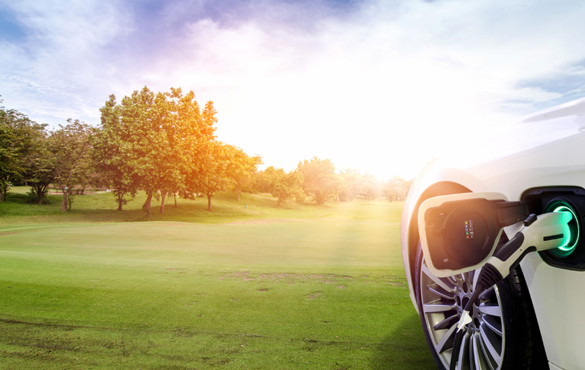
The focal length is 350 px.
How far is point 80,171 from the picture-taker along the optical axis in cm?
3941

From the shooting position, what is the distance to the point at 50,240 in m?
12.1

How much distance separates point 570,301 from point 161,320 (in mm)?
3617

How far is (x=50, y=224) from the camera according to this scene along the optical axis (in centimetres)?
2255

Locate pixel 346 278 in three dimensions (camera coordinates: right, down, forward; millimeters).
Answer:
(905, 1558, 5922)

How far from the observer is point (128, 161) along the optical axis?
1129 inches

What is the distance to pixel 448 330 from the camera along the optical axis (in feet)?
8.23

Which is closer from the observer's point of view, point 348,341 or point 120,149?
point 348,341

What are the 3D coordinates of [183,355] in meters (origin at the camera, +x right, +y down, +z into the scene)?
(-0.91, 1.42, 2.96)

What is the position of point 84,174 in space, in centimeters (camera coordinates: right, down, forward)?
(-2324, -118, 3966)

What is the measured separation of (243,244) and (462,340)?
31.9ft

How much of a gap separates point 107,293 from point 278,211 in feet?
181

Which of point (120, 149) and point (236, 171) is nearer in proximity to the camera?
point (120, 149)

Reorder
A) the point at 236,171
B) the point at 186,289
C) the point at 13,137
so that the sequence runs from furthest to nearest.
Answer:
the point at 236,171
the point at 13,137
the point at 186,289

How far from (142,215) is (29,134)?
1655cm

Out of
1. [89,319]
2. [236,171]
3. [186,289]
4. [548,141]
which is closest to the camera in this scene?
[548,141]

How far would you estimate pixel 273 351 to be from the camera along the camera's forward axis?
2998 millimetres

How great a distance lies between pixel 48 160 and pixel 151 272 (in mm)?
42508

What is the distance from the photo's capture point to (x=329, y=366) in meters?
2.72

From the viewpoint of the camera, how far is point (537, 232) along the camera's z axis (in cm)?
162

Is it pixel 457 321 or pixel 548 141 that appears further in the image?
pixel 457 321

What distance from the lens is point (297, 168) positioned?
71625 mm

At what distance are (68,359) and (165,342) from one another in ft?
2.46
